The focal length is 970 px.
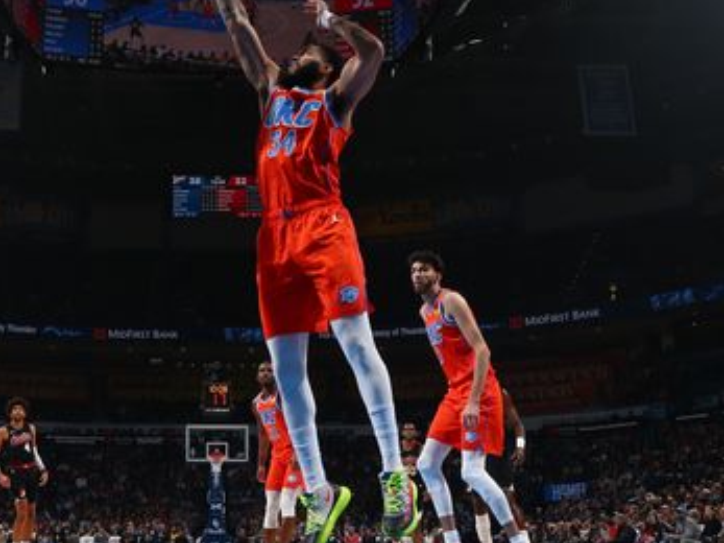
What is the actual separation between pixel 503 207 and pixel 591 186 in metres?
2.98

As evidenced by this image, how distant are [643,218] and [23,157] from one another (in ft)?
69.3

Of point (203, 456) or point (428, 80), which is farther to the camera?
point (428, 80)

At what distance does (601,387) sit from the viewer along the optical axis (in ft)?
116

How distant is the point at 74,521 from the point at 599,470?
16.1 m

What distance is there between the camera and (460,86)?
96.6ft

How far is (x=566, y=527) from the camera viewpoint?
22.9m

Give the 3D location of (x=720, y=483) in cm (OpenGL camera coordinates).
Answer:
(829, -497, -2429)

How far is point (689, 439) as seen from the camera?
97.9ft

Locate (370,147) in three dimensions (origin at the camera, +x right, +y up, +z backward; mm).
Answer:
(194, 4282, -33534)

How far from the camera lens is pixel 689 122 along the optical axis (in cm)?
3179

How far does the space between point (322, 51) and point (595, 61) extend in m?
23.0

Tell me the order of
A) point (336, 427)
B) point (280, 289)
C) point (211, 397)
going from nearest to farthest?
point (280, 289) < point (211, 397) < point (336, 427)

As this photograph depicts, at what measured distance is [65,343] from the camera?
32490mm

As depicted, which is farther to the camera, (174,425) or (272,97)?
(174,425)

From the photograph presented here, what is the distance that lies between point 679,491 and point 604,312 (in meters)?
8.50

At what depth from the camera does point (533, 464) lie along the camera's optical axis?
107 ft

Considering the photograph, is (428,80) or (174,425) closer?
(428,80)

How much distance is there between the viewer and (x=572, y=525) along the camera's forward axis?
23.0m

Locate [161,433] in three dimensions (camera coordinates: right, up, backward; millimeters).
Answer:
(-7175, -5765, -33868)

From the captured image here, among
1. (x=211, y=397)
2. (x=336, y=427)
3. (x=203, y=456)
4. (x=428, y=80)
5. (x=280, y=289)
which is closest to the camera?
(x=280, y=289)

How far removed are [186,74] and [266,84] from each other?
7.85 metres

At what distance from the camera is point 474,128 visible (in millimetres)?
32674
